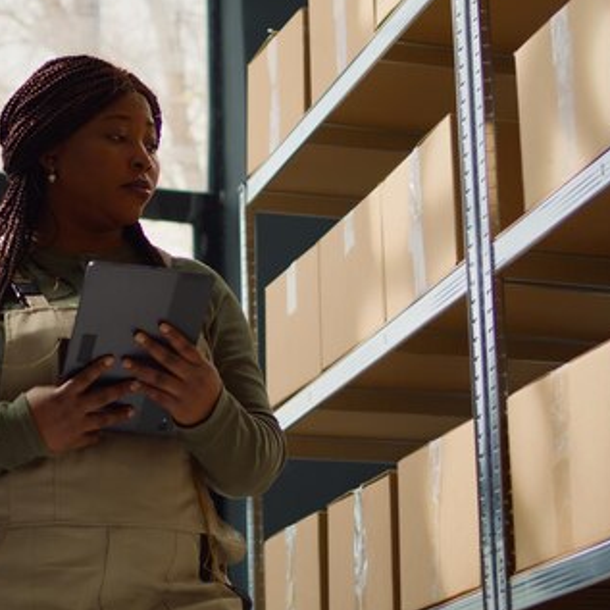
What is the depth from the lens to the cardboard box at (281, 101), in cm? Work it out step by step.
Edges: (303, 9), (249, 172)
Actual span across the line of sight ≈ 36.8 cm
Span in the image = √((303 − 249)² + (172 − 9)²) = 172 px
Focal length ≈ 1770 px
Depth = focal length × actual span ÷ span in the image = 1770 × 36.8 ÷ 172 = 378.7 cm
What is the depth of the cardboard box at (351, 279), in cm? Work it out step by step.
Edges: (378, 193), (325, 366)
Actual span across the line of sight ≈ 33.4 cm
Span in the image = √((378 − 325)² + (366 − 193)²) = 181 px
Depth = focal length × actual span ÷ span in the image = 1770 × 33.4 ÷ 181 = 326.6 cm
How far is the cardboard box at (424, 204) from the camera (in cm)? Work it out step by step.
Edges: (450, 116), (387, 318)
Actual span across the line of sight ≈ 35.6 cm
Span in the image = √((450 − 387)² + (318 − 116)²) = 212 px
Depth = focal length × actual span ÷ span in the image = 1770 × 35.6 ÷ 212 = 297.2 cm
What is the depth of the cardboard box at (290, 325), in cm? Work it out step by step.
Edges: (316, 246), (274, 405)
Actual span across the line of sight ≈ 32.8 cm
Span in the image = √((316 − 274)² + (405 − 246)²) = 164 px
Depth = focal length × actual span ÷ span in the image = 1770 × 32.8 ÷ 164 = 354.0 cm
